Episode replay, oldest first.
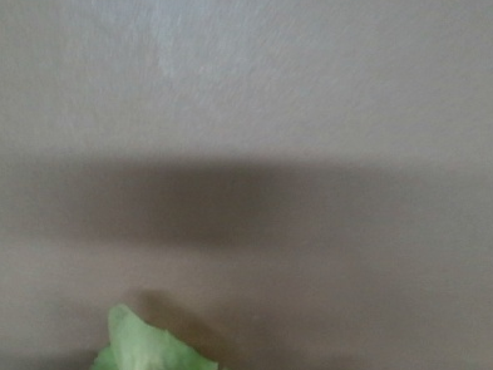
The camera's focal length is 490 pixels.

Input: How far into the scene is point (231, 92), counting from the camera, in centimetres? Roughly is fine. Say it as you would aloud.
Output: Seventeen centimetres.
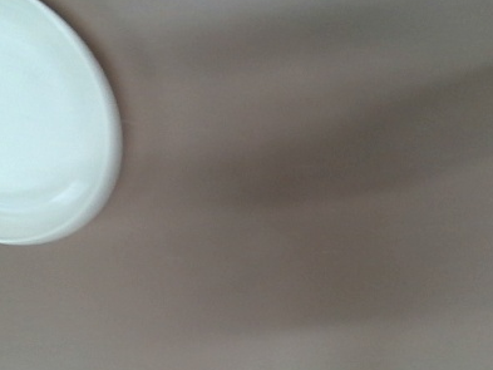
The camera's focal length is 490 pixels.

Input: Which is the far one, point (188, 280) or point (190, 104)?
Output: Point (188, 280).
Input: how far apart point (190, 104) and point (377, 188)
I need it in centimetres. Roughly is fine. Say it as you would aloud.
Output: Fifteen centimetres.
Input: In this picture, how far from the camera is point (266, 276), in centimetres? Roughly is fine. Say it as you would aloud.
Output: Forty-one centimetres.
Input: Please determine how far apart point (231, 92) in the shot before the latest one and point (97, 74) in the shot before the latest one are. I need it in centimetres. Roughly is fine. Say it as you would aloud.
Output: Five centimetres.
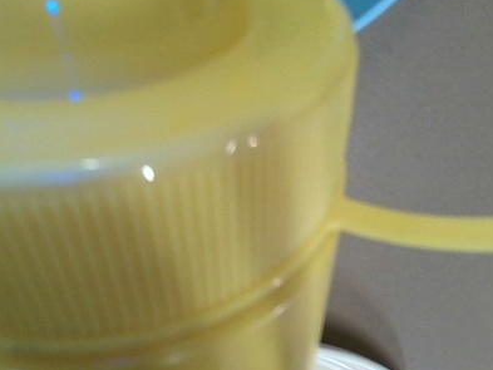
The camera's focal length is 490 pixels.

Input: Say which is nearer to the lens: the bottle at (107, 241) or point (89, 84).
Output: The bottle at (107, 241).
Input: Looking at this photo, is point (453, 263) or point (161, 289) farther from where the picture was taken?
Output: Point (453, 263).
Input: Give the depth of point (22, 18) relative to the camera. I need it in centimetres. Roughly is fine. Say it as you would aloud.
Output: Thirteen centimetres.
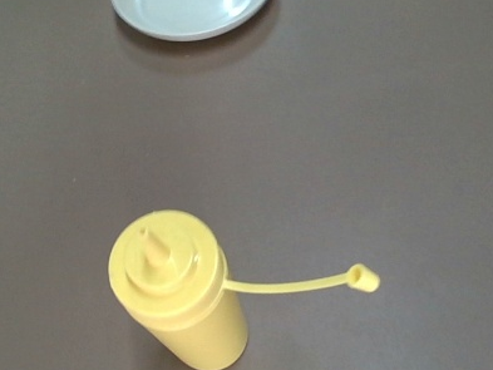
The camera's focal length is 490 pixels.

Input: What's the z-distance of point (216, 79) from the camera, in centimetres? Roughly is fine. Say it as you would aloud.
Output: Fifty-three centimetres.
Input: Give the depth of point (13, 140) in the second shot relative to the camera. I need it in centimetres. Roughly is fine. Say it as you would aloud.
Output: Thirty-seven centimetres.
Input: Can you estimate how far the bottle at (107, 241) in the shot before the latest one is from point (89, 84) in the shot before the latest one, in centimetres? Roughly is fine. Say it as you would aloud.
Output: Five centimetres.
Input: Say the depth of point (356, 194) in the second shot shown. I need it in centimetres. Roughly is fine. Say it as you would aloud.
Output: Thirty-seven centimetres.
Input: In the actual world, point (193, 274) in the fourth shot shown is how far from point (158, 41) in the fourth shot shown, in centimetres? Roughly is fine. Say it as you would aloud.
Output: Forty centimetres.
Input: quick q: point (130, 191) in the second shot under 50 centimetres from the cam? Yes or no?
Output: Yes.
